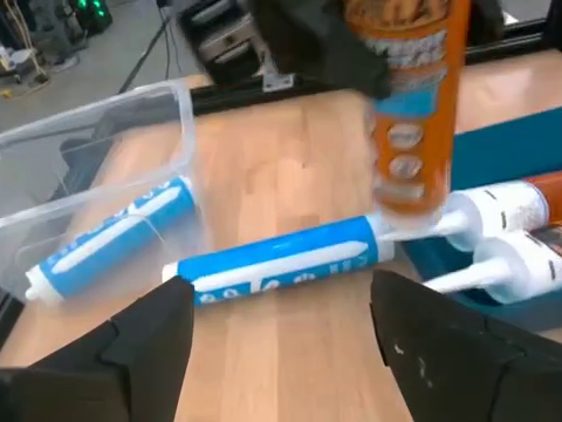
Query: fingertips to the orange sealant tube at [411, 107], forward component along the gripper's axis only (cm)? Leave out the unit.
Result: 7
Query: Operator here: in the gripper camera, should I jog up or down to aim at the orange sealant tube at [411, 107]?
Result: up
Query: Is the orange sealant tube at [411, 107] on the gripper's right or left side?
Result: right
